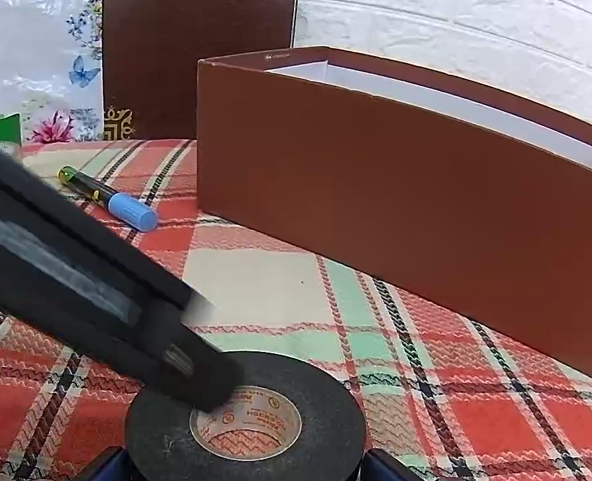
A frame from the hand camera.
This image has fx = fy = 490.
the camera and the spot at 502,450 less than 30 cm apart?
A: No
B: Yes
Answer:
B
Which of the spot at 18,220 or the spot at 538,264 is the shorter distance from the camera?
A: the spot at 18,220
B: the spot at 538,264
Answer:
A
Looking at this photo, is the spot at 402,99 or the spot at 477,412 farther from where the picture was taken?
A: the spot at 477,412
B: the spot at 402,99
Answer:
B
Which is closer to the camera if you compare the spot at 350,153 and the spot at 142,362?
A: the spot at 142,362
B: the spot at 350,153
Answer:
A
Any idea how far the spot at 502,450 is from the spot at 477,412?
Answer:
2.3 cm
